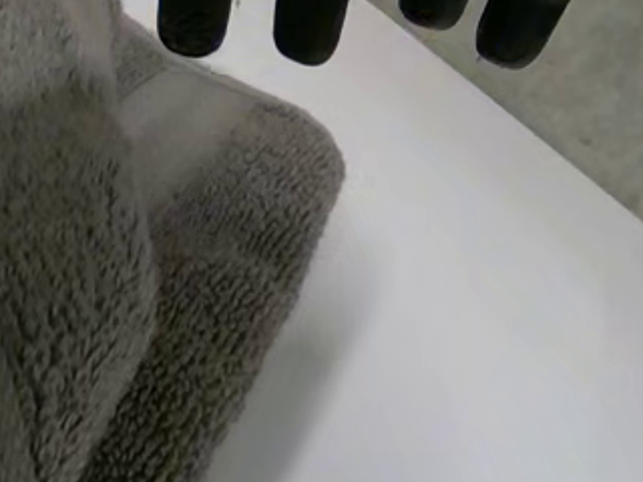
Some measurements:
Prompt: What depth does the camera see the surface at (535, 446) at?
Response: 28.7 centimeters

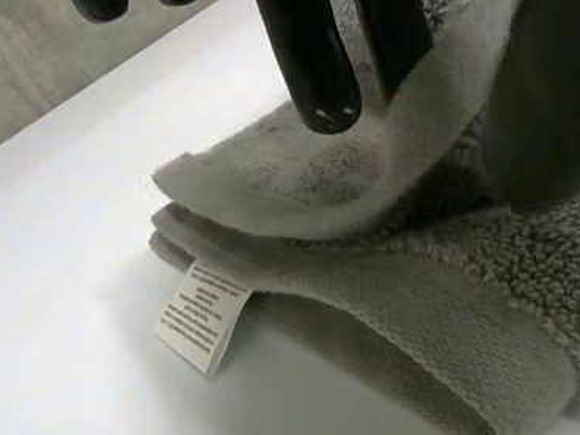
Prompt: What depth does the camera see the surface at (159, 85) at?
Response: 51.0 centimeters

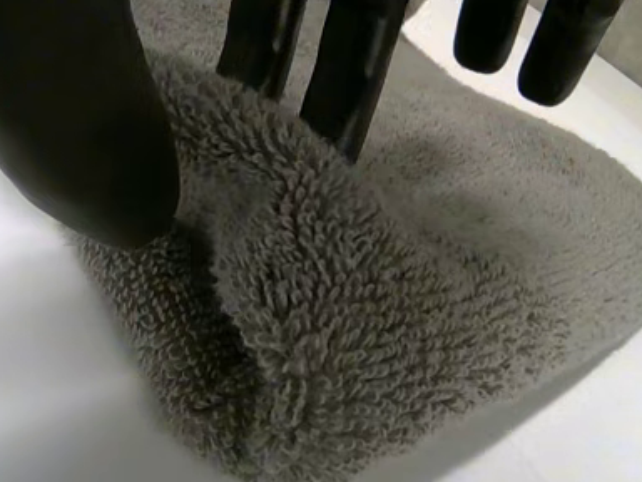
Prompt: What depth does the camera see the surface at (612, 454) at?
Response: 18.8 centimeters

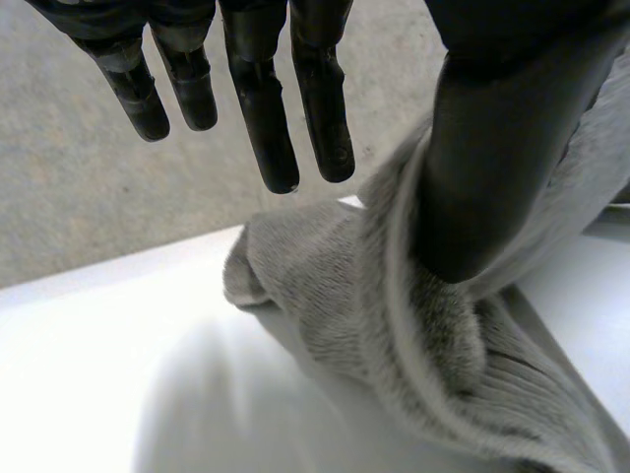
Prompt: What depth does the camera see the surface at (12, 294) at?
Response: 50.8 centimeters

